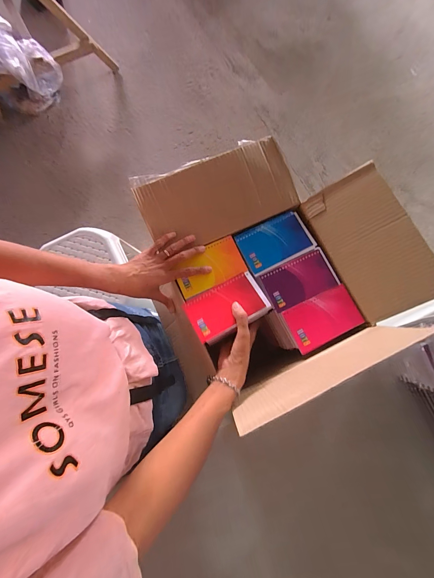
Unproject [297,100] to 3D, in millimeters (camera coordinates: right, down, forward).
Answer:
(467, -1093, 1535)

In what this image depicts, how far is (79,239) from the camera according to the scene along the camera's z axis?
2.651ft

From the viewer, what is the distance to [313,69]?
5.007 feet

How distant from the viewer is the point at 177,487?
311 mm

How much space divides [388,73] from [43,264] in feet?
6.49

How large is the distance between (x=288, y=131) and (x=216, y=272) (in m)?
1.36

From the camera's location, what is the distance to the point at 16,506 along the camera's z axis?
0.565ft

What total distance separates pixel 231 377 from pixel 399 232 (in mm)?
383

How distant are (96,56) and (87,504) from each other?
2.03 meters

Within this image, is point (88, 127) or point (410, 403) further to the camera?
point (88, 127)

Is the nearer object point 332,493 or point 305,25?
point 332,493

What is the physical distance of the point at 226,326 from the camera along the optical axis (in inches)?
18.27

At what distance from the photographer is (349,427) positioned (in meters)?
0.48

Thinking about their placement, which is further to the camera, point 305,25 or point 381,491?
point 305,25

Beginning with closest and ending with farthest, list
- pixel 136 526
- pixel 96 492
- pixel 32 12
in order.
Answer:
1. pixel 96 492
2. pixel 136 526
3. pixel 32 12

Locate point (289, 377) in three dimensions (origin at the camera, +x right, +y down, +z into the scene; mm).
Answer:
(119, 146, 436)

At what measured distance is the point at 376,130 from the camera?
4.660ft

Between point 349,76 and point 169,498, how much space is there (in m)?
2.01

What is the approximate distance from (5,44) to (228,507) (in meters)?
1.95

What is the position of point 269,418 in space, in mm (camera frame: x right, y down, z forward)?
(65, 160, 327)

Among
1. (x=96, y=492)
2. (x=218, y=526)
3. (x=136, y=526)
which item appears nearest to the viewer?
(x=96, y=492)

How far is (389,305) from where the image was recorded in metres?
0.47

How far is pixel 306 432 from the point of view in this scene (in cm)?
48.9
